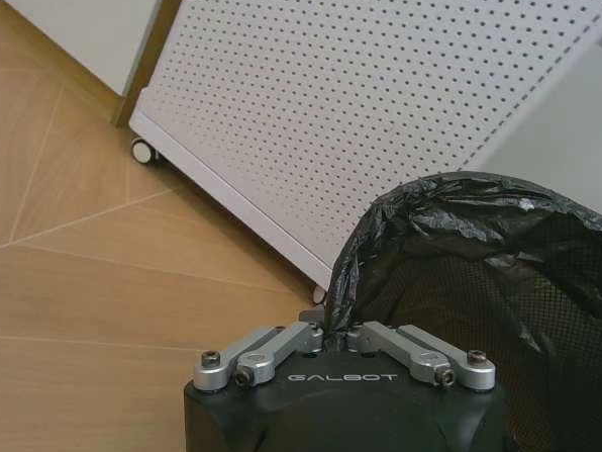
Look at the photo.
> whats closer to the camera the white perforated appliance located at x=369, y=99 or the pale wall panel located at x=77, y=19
white perforated appliance
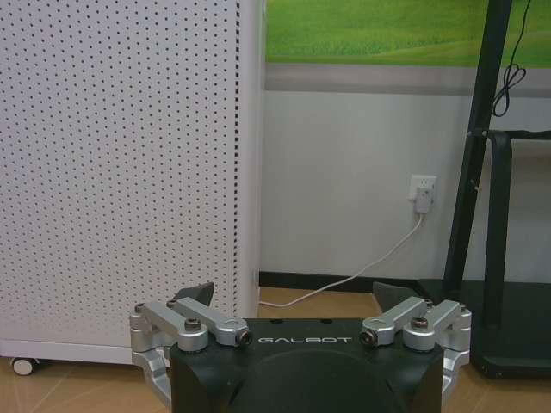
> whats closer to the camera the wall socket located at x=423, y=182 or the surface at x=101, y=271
surface at x=101, y=271
